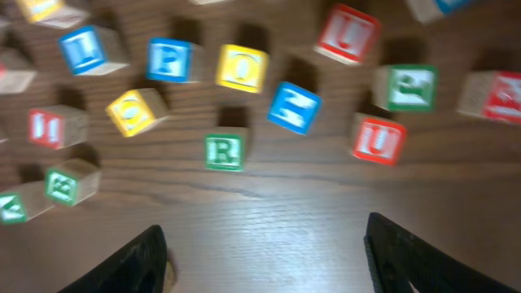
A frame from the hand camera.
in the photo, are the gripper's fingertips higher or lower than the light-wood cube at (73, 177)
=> In the photo, the gripper's fingertips appear lower than the light-wood cube at (73, 177).
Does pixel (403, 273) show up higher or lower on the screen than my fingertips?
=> Pixel (403, 273) is lower in the photo.
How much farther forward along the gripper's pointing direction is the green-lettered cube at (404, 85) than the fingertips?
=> Something like 10.9 cm.
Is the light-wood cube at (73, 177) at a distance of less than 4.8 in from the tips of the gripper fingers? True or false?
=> False.
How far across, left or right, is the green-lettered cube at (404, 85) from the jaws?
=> Best guess: 9.9 cm to the right.
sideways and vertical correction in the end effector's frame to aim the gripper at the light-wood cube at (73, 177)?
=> Shift 16.7 cm to the left and 5.4 cm down.
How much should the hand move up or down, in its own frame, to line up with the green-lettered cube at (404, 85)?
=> Go 3.4 cm up.
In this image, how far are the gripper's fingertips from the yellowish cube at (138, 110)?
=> 16.2 cm away.
